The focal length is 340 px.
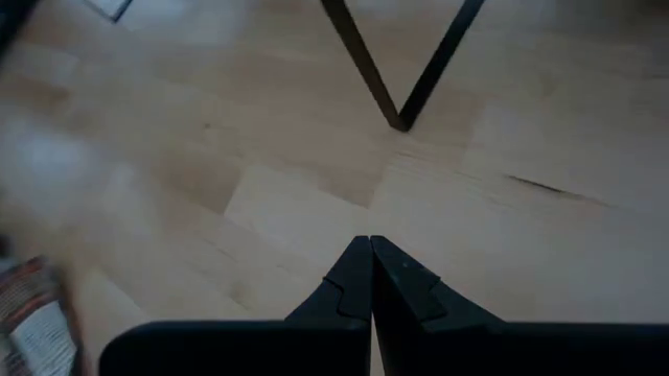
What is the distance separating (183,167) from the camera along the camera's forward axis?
0.275 m

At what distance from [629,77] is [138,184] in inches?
13.53

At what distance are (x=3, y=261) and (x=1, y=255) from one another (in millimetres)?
28

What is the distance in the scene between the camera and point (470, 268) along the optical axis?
16.8 centimetres

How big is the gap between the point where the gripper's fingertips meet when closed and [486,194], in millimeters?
96

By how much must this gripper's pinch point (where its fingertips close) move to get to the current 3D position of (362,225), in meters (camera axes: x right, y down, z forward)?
(0.004, 0.002, 0.089)

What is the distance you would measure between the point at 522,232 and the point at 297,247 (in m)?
0.124

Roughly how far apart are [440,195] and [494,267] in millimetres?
45

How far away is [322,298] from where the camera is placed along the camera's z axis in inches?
2.56

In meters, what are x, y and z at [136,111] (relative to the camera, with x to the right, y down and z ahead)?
(-0.195, -0.076, 0.328)

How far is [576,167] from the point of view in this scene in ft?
0.537

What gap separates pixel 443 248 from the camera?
176mm

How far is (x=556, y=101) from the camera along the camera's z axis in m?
0.177

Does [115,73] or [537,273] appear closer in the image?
[537,273]

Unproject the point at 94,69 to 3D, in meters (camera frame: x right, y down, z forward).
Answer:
(-0.280, -0.139, 0.388)

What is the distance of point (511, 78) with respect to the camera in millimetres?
191

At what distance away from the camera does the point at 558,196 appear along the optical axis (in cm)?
16.3

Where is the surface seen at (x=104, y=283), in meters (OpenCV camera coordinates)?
(-0.186, 0.075, 0.269)

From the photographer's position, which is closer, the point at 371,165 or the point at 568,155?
the point at 568,155

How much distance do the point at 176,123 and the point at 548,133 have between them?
0.280 metres

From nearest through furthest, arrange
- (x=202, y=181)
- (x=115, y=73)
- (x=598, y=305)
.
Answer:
(x=598, y=305) → (x=202, y=181) → (x=115, y=73)

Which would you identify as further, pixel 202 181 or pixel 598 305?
pixel 202 181

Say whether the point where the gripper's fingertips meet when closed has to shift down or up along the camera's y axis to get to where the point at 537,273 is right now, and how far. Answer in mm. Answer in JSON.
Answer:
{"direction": "down", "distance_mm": 20}

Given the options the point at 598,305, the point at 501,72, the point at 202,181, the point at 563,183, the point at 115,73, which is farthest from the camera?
the point at 115,73

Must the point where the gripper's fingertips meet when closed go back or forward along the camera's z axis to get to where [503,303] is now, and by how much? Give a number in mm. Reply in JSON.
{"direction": "forward", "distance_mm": 49}

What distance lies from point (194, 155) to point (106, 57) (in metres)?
0.225

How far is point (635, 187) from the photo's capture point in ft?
0.498
